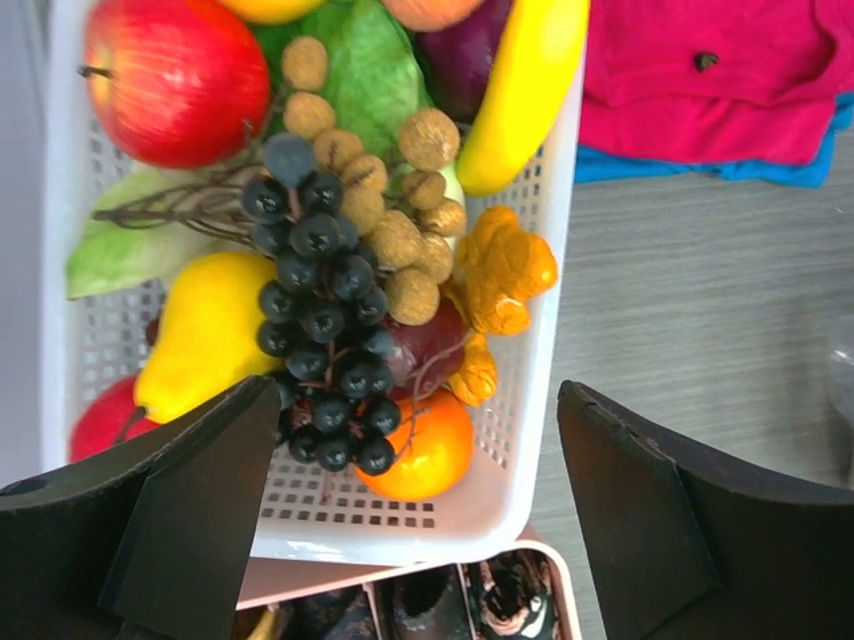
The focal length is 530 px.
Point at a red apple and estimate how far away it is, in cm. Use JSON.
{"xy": [176, 72], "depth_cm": 21.5}
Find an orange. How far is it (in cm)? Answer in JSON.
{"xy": [434, 463], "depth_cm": 30.0}
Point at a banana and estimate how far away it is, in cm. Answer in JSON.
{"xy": [538, 56], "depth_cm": 22.7}
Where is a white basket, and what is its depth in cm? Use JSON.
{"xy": [94, 343], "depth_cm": 28.6}
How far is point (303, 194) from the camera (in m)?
0.20
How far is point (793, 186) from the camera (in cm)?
37.8
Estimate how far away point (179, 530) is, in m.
0.09
